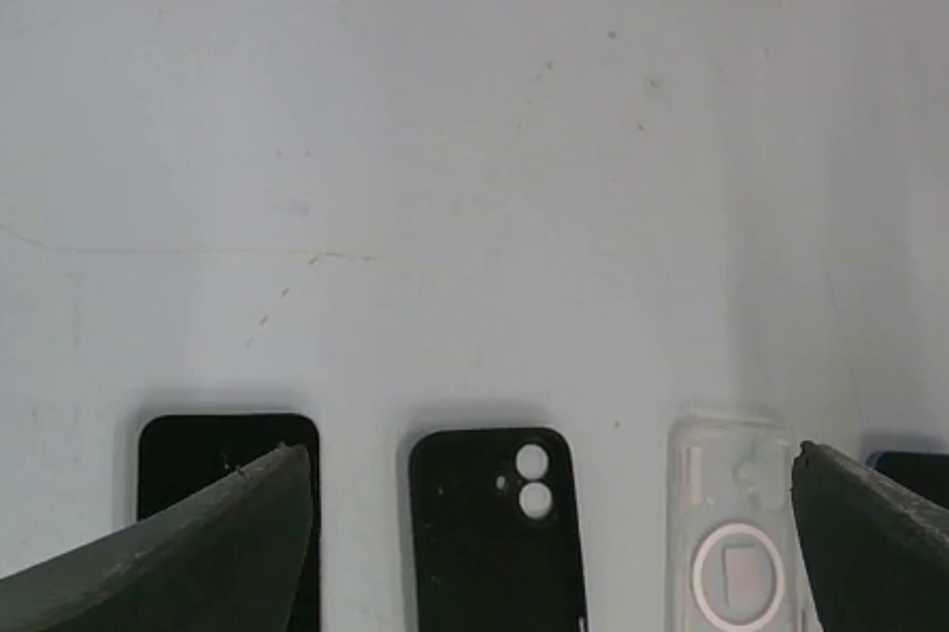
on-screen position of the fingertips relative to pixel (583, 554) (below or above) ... above
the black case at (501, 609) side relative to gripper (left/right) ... left
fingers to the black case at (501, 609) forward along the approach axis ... 6.7 centimetres
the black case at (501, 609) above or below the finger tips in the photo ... below
